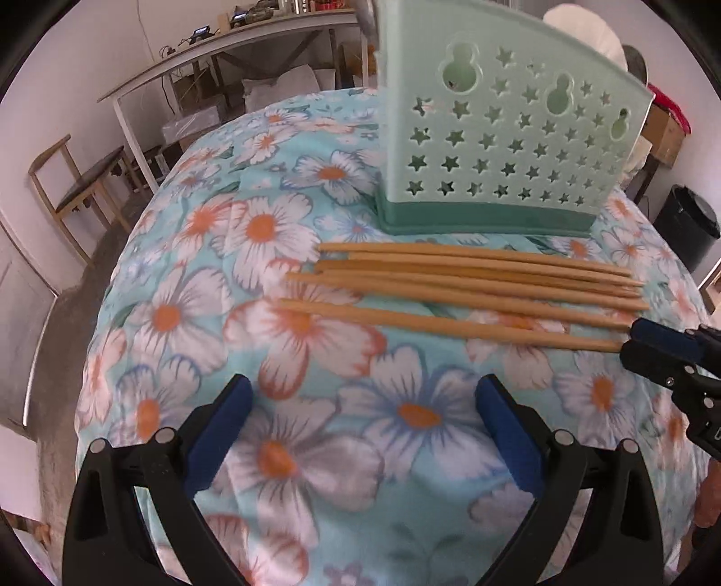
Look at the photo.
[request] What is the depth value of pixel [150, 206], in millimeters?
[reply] That's 219 mm.
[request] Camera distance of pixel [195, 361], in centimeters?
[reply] Looks like 10.9 cm.
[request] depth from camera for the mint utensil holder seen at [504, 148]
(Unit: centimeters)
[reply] 11.7 cm or so.
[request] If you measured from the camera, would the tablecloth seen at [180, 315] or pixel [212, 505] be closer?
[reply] Should be pixel [212, 505].
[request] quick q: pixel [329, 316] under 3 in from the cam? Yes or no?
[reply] No.
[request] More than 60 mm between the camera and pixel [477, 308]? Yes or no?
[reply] Yes.
